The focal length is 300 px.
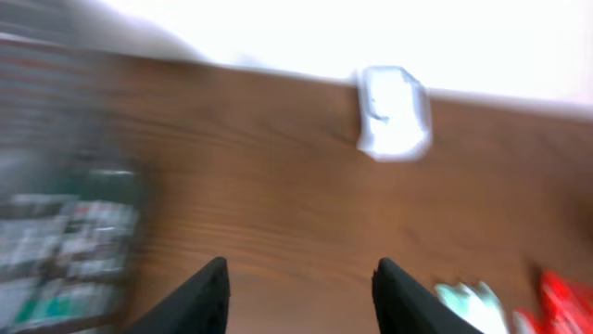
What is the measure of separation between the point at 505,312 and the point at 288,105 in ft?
1.499

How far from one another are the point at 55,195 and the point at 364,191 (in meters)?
0.437

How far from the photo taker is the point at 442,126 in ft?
1.811

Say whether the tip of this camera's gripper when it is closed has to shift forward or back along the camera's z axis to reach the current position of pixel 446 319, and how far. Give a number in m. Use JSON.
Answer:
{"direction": "back", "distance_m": 0.037}

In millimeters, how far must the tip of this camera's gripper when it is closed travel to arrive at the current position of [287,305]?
335

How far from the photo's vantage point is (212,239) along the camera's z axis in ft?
1.363

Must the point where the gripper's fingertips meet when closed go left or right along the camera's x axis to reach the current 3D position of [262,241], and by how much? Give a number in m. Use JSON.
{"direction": "left", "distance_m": 0.050}

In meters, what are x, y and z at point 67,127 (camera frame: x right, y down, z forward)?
(-0.352, -0.060, 0.452)

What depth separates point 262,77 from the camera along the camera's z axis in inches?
21.29

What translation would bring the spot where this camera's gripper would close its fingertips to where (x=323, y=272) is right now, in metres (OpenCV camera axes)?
(0.036, 0.112, 0.323)

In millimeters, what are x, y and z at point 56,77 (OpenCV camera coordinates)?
(-395, -146, 484)

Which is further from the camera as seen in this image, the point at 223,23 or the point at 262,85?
the point at 262,85

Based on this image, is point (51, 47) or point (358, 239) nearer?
point (358, 239)

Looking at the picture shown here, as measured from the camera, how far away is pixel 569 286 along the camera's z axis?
44.9cm

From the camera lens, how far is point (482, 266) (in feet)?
1.485

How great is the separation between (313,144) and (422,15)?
0.811ft

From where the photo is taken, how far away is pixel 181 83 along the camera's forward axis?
0.513 metres

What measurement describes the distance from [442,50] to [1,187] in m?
0.671

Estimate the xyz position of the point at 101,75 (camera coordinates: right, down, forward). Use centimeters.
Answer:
(-33.0, -15.3, 49.8)

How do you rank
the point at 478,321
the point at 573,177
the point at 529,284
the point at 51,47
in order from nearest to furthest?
the point at 478,321, the point at 529,284, the point at 51,47, the point at 573,177

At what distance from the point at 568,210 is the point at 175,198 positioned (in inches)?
25.57

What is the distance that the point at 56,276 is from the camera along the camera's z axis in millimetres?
339

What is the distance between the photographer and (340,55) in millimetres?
506

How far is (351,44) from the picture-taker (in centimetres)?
48.5

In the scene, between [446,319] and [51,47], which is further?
[51,47]

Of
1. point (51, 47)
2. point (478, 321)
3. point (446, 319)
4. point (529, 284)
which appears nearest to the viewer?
point (446, 319)

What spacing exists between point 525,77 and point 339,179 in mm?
393
